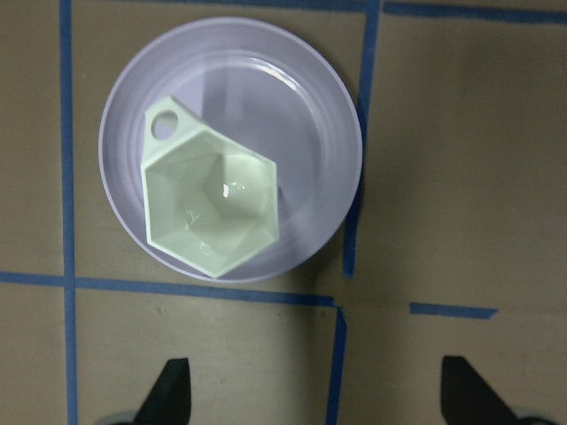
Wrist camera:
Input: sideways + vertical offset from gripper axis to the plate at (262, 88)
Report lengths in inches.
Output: left by 1.2; up by 5.4
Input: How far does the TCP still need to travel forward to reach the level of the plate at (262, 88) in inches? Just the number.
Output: 6.8
